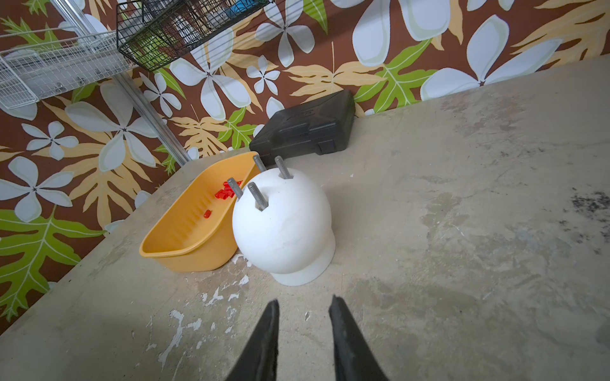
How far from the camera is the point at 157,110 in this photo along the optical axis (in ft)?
2.554

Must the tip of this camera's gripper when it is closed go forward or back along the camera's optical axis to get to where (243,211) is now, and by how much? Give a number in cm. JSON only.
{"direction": "forward", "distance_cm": 12.5}

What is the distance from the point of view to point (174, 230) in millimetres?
403

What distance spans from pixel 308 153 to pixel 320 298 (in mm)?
321

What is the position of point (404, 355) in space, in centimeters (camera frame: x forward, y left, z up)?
(17.7, -8.3, -12.8)

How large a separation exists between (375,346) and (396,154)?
0.916ft

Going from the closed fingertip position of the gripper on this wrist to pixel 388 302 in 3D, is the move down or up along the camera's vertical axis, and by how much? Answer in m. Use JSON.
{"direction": "down", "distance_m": 0.052}

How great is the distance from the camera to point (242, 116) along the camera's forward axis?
0.694m

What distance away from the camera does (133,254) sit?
477 mm

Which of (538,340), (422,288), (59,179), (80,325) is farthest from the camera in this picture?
(59,179)

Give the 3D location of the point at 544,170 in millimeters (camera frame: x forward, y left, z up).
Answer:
(247, -278, 20)

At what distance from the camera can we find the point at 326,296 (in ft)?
0.780

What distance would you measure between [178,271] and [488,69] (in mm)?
698

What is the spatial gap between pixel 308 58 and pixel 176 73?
0.428 m

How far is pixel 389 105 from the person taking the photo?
54.3 centimetres

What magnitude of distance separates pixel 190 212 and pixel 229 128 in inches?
15.10

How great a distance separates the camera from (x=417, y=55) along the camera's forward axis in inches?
18.30

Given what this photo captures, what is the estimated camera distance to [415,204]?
0.925 feet

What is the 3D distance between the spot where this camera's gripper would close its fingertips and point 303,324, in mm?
154

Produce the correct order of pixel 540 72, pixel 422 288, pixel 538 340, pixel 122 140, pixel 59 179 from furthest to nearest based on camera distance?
pixel 122 140, pixel 59 179, pixel 540 72, pixel 422 288, pixel 538 340

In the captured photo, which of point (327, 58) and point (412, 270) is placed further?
point (327, 58)

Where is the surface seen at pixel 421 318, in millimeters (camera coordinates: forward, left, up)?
(190, -105, -107)

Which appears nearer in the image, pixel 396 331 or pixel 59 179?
pixel 396 331

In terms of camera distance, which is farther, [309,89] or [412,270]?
[309,89]

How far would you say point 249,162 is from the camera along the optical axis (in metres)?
0.473

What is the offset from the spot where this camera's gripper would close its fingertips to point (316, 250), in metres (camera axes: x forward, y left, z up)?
(0.138, -0.013, -0.010)

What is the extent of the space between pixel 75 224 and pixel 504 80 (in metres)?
1.108
